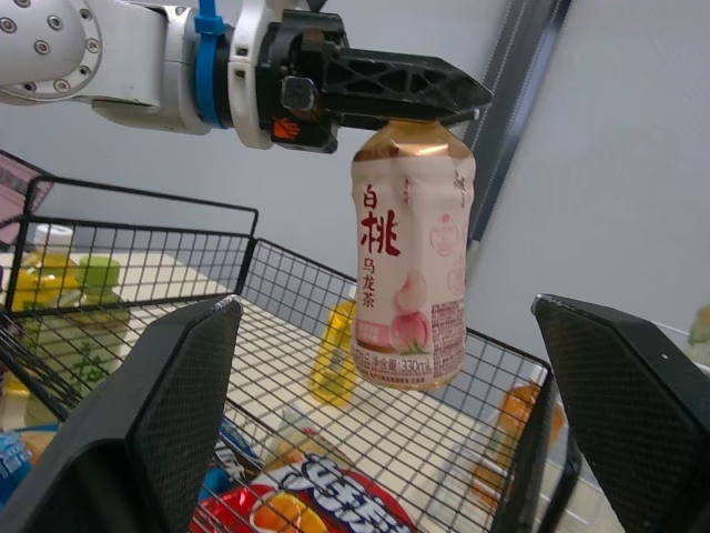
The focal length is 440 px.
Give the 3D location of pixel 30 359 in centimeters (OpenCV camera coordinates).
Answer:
(-15.6, 4.2, 20.2)

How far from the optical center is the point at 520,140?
27.17 inches

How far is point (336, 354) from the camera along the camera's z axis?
18.28 inches

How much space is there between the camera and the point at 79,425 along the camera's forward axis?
0.188ft

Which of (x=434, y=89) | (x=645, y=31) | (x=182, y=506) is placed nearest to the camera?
(x=182, y=506)

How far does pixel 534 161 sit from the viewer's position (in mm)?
678

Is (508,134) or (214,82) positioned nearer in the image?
(214,82)

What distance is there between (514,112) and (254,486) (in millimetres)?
655

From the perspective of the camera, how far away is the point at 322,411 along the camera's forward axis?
1.481 feet

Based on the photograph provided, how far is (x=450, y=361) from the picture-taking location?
7.94 inches

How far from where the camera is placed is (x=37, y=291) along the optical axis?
32.4cm

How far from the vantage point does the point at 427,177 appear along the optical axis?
18.8 cm

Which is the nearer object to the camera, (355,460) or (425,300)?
(425,300)

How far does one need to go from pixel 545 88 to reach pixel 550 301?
0.691 m

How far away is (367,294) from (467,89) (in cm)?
10.3

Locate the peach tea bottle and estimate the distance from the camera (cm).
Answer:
[412,261], 19.6 cm

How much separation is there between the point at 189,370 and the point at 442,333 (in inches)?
5.68

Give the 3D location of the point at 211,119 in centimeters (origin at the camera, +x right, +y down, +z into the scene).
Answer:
(-7.5, -7.7, 21.9)
